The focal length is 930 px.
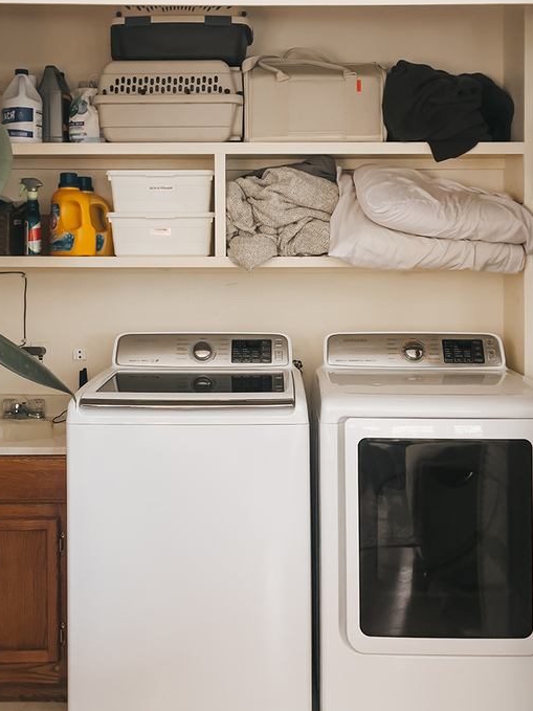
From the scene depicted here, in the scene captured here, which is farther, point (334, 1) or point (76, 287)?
point (76, 287)

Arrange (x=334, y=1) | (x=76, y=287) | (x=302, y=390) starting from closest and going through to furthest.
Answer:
1. (x=334, y=1)
2. (x=302, y=390)
3. (x=76, y=287)

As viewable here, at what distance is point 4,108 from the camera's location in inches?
118

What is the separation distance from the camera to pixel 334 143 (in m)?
2.96

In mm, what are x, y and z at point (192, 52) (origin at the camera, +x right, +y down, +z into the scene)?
(-234, -945, 2987)

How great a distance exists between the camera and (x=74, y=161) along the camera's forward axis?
3238mm

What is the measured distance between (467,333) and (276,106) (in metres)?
0.96

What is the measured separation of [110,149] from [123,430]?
0.96m

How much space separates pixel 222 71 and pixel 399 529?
151 cm

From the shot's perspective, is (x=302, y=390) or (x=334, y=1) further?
(x=302, y=390)

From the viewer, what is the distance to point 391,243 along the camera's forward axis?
2.88 metres

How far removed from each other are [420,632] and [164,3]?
175 centimetres

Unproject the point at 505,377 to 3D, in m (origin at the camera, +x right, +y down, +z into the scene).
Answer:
(0.74, 0.07, 2.93)

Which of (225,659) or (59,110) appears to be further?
(59,110)

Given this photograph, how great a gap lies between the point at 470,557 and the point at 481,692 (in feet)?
1.24

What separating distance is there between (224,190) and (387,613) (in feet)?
4.44

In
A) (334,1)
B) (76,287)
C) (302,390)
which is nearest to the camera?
(334,1)

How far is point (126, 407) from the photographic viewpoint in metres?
2.49

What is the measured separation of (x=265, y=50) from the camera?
3237 mm

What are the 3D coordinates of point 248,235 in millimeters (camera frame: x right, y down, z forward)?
(-56, -374, 2938)

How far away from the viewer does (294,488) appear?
2523mm

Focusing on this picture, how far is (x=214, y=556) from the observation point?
2.51 m

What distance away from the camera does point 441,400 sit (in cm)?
254
